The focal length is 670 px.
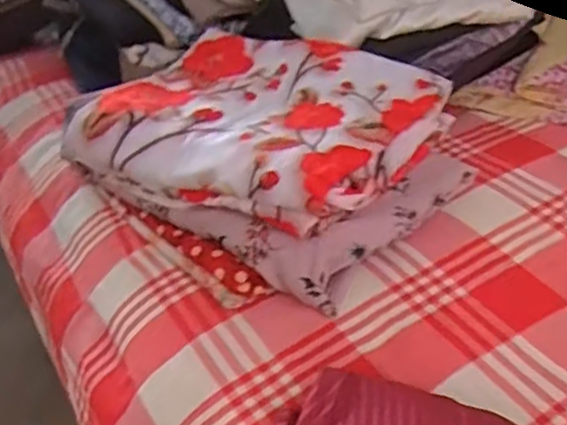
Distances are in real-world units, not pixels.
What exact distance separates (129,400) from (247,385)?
10.4 centimetres

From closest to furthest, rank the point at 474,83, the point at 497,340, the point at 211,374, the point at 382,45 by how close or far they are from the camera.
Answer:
the point at 497,340
the point at 211,374
the point at 382,45
the point at 474,83

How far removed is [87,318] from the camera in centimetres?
60.1

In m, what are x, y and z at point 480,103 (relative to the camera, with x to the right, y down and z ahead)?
(0.217, -0.121, 0.734)

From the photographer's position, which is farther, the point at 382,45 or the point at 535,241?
the point at 382,45

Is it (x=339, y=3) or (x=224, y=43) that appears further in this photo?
(x=224, y=43)

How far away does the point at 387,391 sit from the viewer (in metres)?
0.41

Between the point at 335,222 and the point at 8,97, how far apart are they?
58.3cm

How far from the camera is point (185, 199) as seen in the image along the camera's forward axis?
0.57 meters

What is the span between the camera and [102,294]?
0.60 metres

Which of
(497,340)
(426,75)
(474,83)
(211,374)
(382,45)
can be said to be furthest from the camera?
(474,83)

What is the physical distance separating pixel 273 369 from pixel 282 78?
307 mm

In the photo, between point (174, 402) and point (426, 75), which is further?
point (426, 75)

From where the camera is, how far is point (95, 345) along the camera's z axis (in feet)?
1.88

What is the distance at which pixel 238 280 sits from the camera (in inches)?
20.56

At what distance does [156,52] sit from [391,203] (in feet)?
1.37

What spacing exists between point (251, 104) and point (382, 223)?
18.5cm

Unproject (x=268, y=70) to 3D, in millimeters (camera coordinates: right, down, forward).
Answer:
(-15, -144, 681)

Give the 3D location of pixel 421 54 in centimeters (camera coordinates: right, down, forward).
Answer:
(14.1, -16.2, 68.2)

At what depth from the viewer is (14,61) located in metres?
0.99

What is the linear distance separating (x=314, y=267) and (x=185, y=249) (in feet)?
0.39

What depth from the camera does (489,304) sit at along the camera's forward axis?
504mm

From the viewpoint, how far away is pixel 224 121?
605 millimetres
